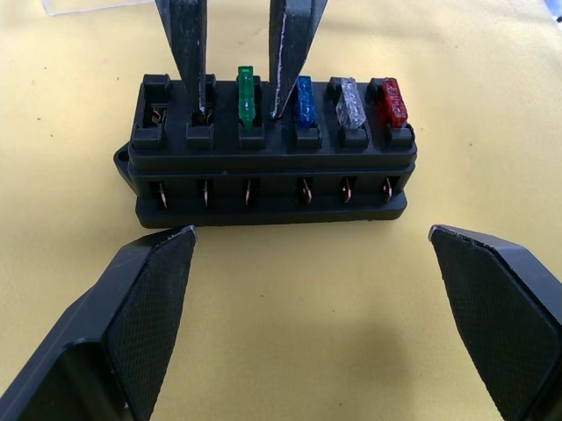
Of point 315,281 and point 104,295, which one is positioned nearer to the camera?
point 104,295

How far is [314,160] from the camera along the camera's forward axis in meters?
0.108

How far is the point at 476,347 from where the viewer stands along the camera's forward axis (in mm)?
79

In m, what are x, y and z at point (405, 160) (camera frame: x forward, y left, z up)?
(0.113, -0.041, 0.015)

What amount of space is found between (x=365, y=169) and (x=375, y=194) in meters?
0.015

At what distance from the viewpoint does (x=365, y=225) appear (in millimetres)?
128

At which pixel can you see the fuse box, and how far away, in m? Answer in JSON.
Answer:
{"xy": [268, 171], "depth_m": 0.109}

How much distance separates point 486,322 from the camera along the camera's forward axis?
74 mm

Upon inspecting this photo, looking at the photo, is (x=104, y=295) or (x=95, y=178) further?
(x=95, y=178)

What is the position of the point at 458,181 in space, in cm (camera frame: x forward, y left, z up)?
(14.3, -7.5, 1.1)

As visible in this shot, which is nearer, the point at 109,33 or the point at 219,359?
the point at 219,359

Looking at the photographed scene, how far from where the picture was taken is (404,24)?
0.206m

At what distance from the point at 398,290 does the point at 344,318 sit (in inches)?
0.85

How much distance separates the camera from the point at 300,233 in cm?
12.5

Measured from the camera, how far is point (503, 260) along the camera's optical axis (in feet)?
0.228

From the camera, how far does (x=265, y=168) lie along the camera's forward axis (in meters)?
0.109

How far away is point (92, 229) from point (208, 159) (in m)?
0.051

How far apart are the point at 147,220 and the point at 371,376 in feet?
0.277
